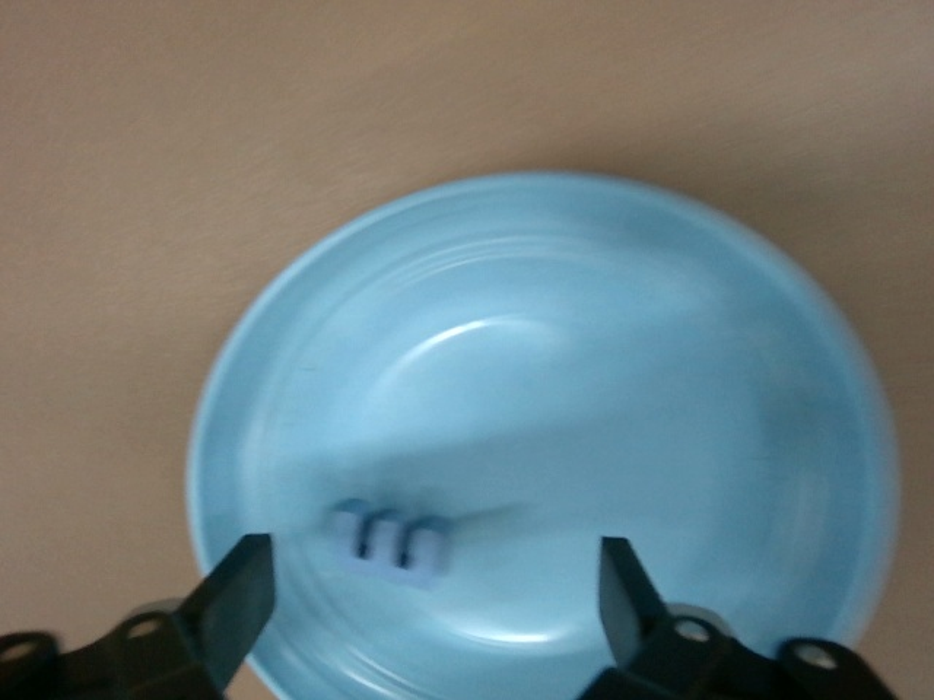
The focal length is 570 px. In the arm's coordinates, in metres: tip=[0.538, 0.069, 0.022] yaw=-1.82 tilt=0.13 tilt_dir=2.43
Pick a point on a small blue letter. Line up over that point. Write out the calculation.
Small blue letter: at (388, 537)
Spot straight below the gripper: (442, 539)
Offset right in the image ≈ -0.018 m
Offset up in the image ≈ 0.001 m
Image right, in the arm's axes = (cos(yaw), sin(yaw)) = (cos(-1.82), sin(-1.82)) = (-0.247, -0.969)
Image up, in the arm's axes = (-sin(yaw), cos(yaw)) = (0.969, -0.247)
Move = offset right * image right + offset up * image up = -0.018 * (-0.247, -0.969) + 0.001 * (0.969, -0.247) = (0.005, 0.017) m
Target = tip + move = (0.538, 0.069) + (0.005, 0.017) = (0.543, 0.086) m
Distance to move = sqrt(0.005^2 + 0.017^2) = 0.018 m
Lined up before moving (within 0.02 m)? 0.018 < 0.02, so yes
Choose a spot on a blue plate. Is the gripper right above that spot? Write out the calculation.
Blue plate: at (701, 366)
Spot straight below the gripper: (442, 539)
Offset right in the image ≈ 0.080 m
Offset up in the image ≈ 0.055 m
Image right, in the arm's axes = (cos(yaw), sin(yaw)) = (cos(-1.82), sin(-1.82)) = (-0.247, -0.969)
Image up, in the arm's axes = (-sin(yaw), cos(yaw)) = (0.969, -0.247)
Move = offset right * image right + offset up * image up = 0.080 * (-0.247, -0.969) + 0.055 * (0.969, -0.247) = (0.034, -0.091) m
Target = tip + move = (0.538, 0.069) + (0.034, -0.091) = (0.572, -0.022) m
Distance to move = sqrt(0.034^2 + (-0.091)^2) = 0.097 m
Lined up (within 0.02 m)? 0.097 >= 0.02, so no
